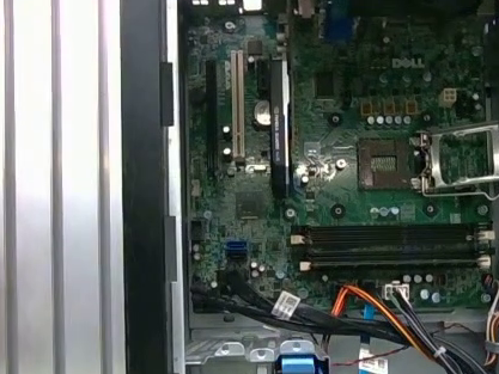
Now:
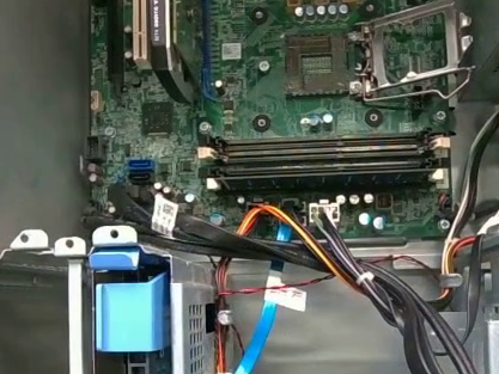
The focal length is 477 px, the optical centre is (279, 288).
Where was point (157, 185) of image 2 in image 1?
[253, 264]
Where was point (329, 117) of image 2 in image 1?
[396, 209]
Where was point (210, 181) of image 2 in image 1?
[303, 264]
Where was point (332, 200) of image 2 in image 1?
[401, 280]
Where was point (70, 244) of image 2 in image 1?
[261, 353]
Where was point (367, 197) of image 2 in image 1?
[428, 277]
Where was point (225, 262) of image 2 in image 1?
[326, 338]
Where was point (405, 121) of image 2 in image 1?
[454, 212]
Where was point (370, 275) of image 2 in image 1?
[443, 349]
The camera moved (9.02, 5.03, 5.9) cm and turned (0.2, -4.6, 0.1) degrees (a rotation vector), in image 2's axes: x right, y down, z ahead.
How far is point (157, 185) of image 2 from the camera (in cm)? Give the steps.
Same point in image 1: (253, 264)
Lens distortion: small
With the camera's turn undone = (253, 264) rotated by (-0.2, 4.6, -0.1) degrees = (291, 266)
Disparity in x = 291 - 157 = 134 px
Pixels from centre = 291 - 279 = 12 px
Depth = (focal length * move right - pixels from centre * move ahead) / disparity = (477 * 9.02 - 12 * 5.9) / 134 = (4302.54 - 70.8) / 134 = 4231.74 / 134 = 31.6 cm
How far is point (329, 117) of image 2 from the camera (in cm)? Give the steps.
Same point in image 1: (396, 209)
Lens distortion: small
With the camera's turn undone = (396, 209) rotated by (-0.2, 4.6, -0.1) degrees = (437, 209)
Disparity in x = 437 - 329 = 108 px
Pixels from centre = 437 - 279 = 158 px
Depth = (focal length * move right - pixels from centre * move ahead) / disparity = (477 * 9.02 - 158 * 5.9) / 108 = (4302.54 - 932.2) / 108 = 3370.34 / 108 = 31.2 cm
